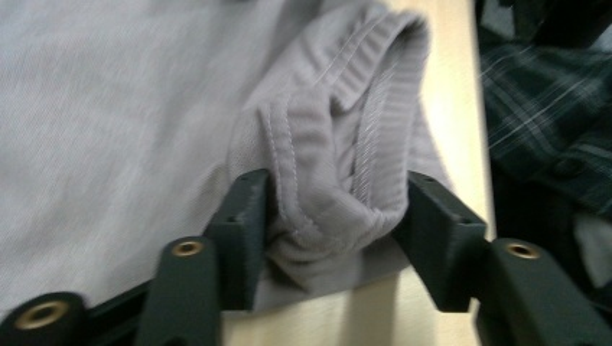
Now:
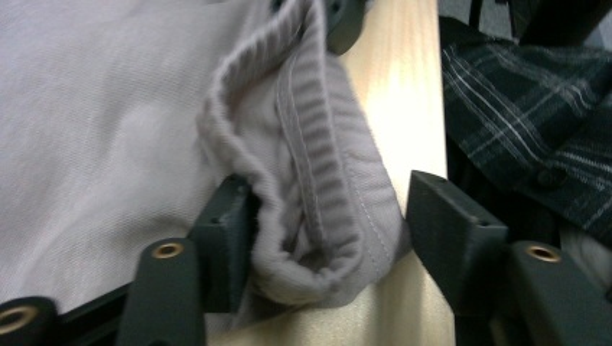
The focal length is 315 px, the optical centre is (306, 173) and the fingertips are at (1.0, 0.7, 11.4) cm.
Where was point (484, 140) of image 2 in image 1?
[503, 134]
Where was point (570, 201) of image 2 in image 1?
[586, 188]
